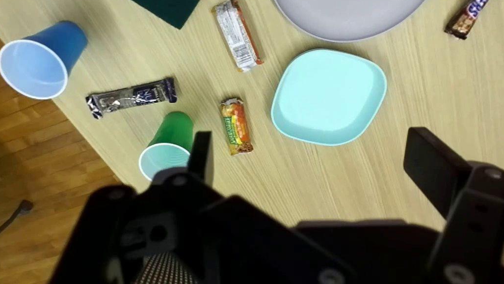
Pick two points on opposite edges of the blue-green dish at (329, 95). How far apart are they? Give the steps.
Real span ≈ 18.6 cm
Edges: (278, 83), (377, 112)
Apparent span = √((377 − 278)² + (112 − 83)²) = 103 px
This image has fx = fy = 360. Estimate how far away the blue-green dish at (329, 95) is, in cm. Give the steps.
Distance = focal length × real span ÷ apparent span = 360 × 18.6 ÷ 103 = 65.0 cm
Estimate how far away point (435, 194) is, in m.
0.135
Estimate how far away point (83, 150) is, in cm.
165.0
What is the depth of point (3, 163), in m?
1.692
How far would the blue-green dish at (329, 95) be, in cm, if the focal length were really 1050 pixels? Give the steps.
Distance = focal length × real span ÷ apparent span = 1050 × 18.6 ÷ 103 = 189.6 cm
